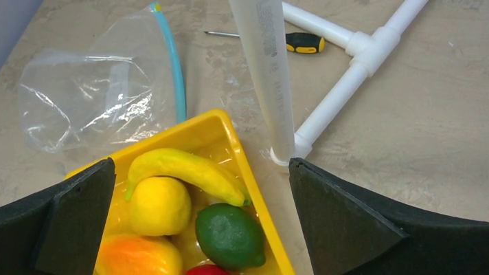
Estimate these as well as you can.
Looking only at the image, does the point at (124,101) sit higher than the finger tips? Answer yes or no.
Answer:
yes
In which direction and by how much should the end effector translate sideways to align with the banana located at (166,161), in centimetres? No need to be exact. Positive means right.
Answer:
-4
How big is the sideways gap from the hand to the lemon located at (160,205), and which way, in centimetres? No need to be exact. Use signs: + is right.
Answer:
-5
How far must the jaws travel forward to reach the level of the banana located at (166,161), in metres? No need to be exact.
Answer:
0.12
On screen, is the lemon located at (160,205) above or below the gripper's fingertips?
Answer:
below
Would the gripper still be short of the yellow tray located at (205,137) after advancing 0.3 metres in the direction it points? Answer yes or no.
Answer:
no
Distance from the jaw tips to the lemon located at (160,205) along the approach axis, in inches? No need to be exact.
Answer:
3
